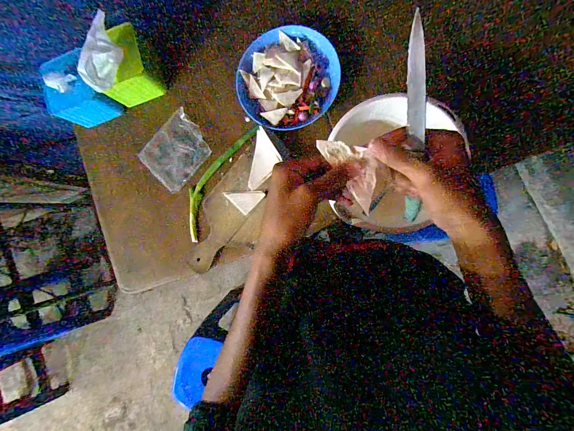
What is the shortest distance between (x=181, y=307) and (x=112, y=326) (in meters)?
0.408

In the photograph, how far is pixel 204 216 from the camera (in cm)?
66.5

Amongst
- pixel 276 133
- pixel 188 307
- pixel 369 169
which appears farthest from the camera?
pixel 188 307

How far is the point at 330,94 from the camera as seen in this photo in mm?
619

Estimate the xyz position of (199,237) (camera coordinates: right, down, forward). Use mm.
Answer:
(-203, 50, 671)

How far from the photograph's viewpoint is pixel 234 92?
0.649 m

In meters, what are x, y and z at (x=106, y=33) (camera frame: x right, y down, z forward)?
(-0.365, -0.368, 0.583)

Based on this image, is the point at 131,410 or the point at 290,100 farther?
the point at 131,410

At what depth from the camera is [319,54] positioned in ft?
2.053

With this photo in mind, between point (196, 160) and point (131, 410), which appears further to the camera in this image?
point (131, 410)

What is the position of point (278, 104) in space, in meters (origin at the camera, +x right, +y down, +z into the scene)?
(-0.019, -0.244, 0.631)

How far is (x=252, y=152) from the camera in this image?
25.42 inches

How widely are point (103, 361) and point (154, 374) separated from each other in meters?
0.278

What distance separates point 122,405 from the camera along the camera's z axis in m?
1.494

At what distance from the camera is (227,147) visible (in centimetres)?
66.3

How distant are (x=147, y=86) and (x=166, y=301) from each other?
1060 millimetres

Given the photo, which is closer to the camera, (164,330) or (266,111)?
(266,111)

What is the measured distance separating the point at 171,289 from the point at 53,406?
913mm

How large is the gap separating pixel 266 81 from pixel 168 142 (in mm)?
267

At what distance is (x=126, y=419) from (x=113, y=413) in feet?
0.246

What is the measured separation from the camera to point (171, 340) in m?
1.453

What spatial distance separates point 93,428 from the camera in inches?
58.69

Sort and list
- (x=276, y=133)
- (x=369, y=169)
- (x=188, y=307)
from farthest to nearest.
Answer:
(x=188, y=307)
(x=276, y=133)
(x=369, y=169)
